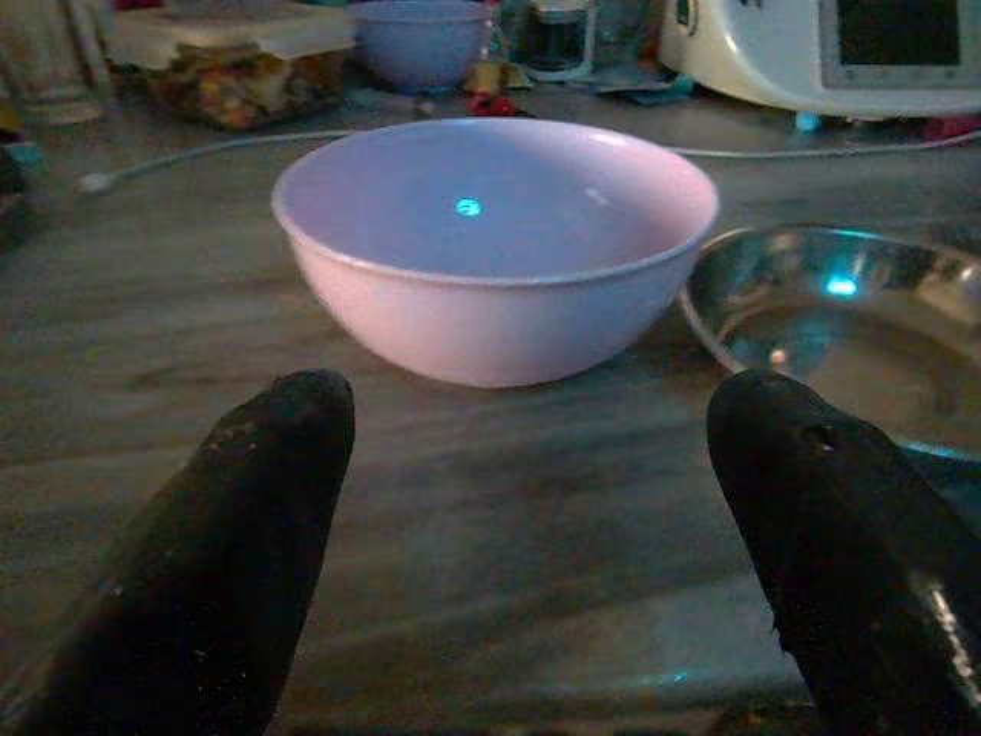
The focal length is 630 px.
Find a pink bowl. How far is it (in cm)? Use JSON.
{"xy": [491, 247], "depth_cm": 24.9}
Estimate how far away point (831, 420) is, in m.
0.076
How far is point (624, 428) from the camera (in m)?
0.195
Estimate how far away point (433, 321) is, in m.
0.168
